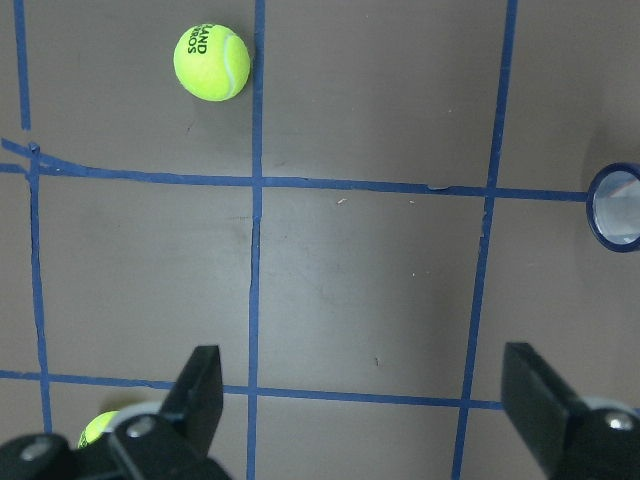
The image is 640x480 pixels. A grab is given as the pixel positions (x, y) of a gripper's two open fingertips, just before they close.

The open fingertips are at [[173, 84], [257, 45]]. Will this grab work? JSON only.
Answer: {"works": true}

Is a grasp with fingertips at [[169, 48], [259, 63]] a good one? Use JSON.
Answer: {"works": true}

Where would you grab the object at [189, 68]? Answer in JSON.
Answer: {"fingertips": [[192, 107], [237, 20]]}

